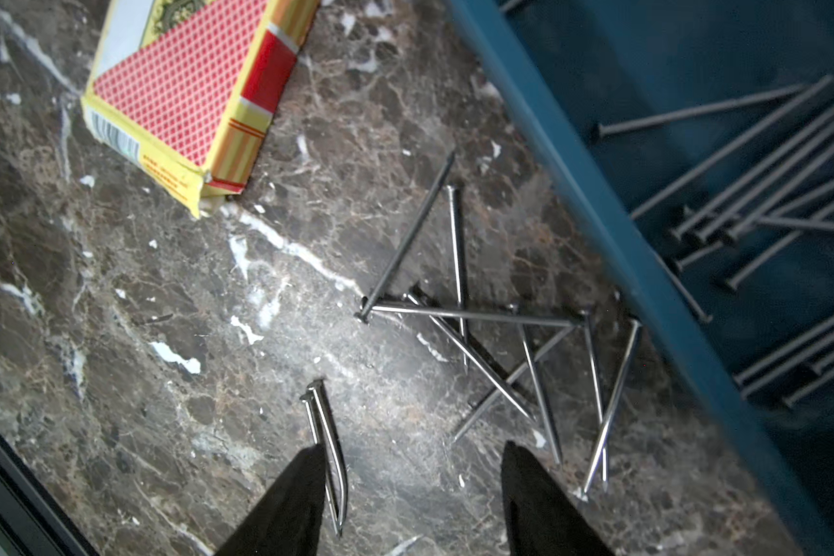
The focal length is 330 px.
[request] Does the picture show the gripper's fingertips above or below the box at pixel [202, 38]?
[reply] Below
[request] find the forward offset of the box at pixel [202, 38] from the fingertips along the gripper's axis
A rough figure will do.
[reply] 8 centimetres
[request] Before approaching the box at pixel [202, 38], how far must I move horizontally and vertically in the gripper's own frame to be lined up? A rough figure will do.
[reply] Left: 8 centimetres, then up: 11 centimetres
